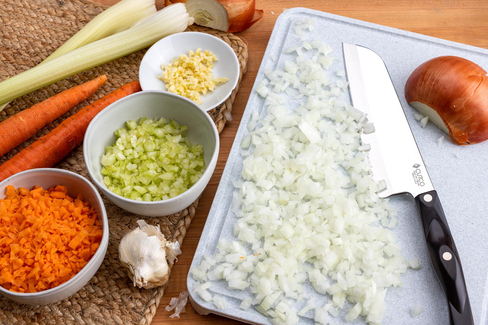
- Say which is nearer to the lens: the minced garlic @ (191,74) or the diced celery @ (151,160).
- the diced celery
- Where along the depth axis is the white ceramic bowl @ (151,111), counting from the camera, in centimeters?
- about 54.9 centimeters
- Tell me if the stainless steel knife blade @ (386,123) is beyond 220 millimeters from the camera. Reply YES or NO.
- YES
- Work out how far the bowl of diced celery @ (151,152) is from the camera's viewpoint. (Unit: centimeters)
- about 52.8 centimeters
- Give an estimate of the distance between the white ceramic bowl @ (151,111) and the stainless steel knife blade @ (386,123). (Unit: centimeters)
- about 23.2 centimeters
